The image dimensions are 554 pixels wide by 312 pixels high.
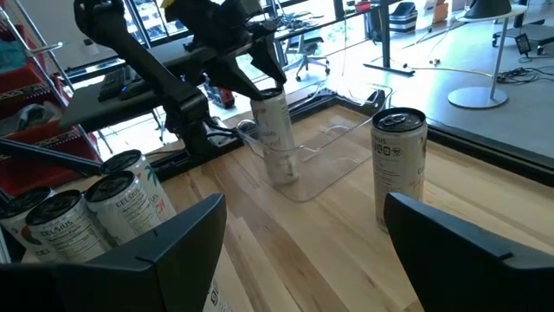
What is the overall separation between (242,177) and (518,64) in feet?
10.495

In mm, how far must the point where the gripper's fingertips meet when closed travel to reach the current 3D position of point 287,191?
382

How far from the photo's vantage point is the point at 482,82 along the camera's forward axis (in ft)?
8.053

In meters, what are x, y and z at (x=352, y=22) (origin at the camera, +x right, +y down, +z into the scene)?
(0.892, -1.707, 3.568)

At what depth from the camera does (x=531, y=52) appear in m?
2.729

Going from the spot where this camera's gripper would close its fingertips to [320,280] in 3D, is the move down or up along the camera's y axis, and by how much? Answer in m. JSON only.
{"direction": "down", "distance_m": 0.130}

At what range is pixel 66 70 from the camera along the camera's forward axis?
2368 mm

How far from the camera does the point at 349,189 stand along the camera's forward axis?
1.500ft

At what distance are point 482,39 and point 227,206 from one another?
4.038m

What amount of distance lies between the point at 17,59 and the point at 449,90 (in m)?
3.177

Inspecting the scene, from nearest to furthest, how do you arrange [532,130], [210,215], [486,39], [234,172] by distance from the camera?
1. [210,215]
2. [234,172]
3. [532,130]
4. [486,39]

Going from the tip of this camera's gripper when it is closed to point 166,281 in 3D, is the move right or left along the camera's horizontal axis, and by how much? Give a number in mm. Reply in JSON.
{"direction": "left", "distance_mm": 37}

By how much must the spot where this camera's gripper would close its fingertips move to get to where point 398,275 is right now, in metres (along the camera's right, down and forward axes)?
(0.122, 0.117, 0.210)

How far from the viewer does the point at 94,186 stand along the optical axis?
1.059 feet

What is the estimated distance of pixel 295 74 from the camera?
349.0 cm

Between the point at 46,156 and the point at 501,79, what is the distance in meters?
3.114

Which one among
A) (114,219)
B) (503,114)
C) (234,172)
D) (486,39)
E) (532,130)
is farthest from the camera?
(486,39)

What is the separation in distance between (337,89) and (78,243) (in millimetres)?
657

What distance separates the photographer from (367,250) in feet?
1.165

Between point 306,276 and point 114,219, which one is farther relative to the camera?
point 306,276

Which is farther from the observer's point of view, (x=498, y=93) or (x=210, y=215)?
(x=498, y=93)

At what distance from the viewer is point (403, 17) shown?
144.99 inches

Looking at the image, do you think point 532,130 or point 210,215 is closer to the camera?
point 210,215

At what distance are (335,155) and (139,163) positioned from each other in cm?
34.2

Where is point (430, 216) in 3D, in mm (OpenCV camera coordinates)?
(43, 18, 82)

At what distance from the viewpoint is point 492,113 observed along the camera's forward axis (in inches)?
79.95

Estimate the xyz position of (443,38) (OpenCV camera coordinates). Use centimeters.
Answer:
(211.5, -154.4, 366.4)
